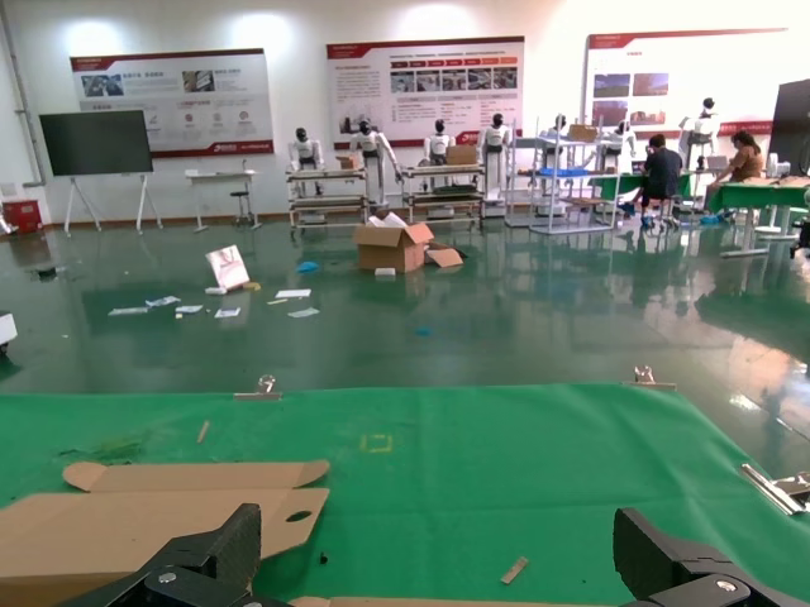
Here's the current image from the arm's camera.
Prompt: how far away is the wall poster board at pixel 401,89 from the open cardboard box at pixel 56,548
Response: Around 729.0 centimetres.

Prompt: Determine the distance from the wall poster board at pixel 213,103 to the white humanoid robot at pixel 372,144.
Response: I'd say 228.3 centimetres.

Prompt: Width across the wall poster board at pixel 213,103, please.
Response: Approximately 133.3 centimetres.

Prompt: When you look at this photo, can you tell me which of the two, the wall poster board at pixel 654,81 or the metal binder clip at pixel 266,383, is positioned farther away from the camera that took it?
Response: The more distant is the wall poster board.

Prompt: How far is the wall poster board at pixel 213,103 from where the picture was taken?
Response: It's about 683.1 centimetres away.

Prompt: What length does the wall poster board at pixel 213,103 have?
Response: It comes to about 256.1 centimetres.

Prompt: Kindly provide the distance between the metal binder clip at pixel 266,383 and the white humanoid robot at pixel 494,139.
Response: I get 665.4 centimetres.

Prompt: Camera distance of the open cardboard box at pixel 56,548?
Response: Roughly 42.3 centimetres.

